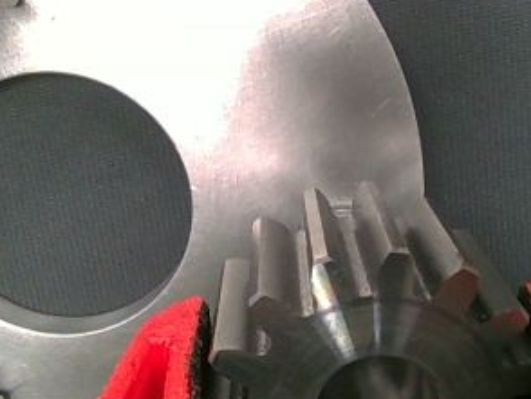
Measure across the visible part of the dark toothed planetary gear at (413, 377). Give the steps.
True size ≈ 3.8 cm
Edges: (214, 346), (522, 394)
Size in the image = √((522 − 214)² + (394 − 346)²) = 312 px
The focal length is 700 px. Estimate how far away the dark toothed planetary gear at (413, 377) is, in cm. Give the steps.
Depth = focal length × true size / size in the image = 700 × 3.8 / 312 = 8.5 cm
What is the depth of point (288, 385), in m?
0.08
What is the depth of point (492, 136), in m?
0.14
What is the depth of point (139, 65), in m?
0.13
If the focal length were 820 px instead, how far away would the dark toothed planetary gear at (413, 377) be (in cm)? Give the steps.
Depth = focal length × true size / size in the image = 820 × 3.8 / 312 = 10.0 cm
